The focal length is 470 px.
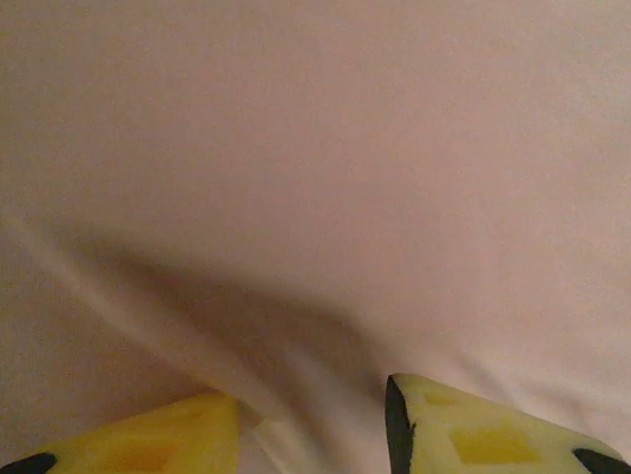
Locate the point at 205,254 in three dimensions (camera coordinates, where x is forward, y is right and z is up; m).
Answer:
(0.087, -0.021, -0.003)

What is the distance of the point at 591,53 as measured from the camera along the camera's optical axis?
0.347ft

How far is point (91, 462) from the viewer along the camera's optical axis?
0.203 feet

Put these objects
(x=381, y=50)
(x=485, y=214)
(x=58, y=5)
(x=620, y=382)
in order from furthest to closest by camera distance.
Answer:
(x=620, y=382)
(x=485, y=214)
(x=381, y=50)
(x=58, y=5)

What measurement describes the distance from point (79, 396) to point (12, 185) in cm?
4.1

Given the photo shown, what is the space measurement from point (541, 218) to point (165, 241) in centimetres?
9.0

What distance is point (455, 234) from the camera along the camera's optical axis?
10.8cm

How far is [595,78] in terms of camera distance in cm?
10.8

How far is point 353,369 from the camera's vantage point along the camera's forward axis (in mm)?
109

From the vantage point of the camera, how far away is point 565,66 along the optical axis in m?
0.104

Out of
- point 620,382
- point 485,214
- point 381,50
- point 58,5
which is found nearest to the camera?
point 58,5

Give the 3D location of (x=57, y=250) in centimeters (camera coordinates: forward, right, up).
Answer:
(7.7, -4.4, -0.2)

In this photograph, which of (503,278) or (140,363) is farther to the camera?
(503,278)

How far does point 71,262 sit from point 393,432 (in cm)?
6.5

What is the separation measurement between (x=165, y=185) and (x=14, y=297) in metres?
0.032

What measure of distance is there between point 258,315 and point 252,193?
0.026 metres

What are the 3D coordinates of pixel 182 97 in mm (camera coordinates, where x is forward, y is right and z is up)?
(77, -22, 24)

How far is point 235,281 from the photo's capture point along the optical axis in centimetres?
9.1

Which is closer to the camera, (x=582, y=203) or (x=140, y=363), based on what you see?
(x=140, y=363)

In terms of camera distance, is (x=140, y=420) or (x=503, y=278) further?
(x=503, y=278)

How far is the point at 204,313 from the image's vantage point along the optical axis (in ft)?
0.298

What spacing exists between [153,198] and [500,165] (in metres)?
0.076

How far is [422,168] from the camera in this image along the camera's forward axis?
9.9cm
